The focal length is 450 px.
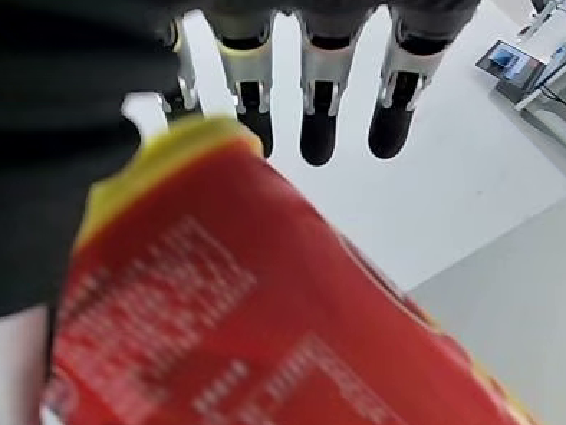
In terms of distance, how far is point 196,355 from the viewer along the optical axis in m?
0.09

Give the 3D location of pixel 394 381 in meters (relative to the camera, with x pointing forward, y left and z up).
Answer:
(0.089, -0.022, -0.034)

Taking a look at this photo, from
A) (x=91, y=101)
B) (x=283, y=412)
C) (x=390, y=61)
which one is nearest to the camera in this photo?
(x=91, y=101)

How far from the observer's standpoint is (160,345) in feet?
0.29

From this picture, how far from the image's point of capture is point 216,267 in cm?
9.3

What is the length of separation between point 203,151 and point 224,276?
27 mm

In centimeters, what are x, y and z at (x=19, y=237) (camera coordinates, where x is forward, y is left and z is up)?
(5.5, 3.2, -0.3)

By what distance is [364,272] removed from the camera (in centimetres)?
9.6

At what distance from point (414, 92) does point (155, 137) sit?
0.10m

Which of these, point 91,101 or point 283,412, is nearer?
point 91,101

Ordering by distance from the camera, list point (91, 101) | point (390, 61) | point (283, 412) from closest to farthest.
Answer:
point (91, 101), point (283, 412), point (390, 61)

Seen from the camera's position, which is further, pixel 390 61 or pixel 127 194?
pixel 390 61

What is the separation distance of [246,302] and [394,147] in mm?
127

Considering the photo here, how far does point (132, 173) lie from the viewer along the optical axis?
0.09 meters

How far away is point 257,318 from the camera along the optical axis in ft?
0.30

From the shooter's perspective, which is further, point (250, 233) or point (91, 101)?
point (250, 233)

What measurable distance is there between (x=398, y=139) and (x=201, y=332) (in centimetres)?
13.2

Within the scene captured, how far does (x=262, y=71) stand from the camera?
17.6 centimetres

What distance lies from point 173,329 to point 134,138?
43 millimetres

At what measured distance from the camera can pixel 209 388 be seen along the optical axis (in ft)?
0.29

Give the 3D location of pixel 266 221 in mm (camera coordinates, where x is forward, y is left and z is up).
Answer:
(95, 3, -2)

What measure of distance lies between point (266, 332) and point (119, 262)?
33 mm

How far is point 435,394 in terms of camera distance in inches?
3.51
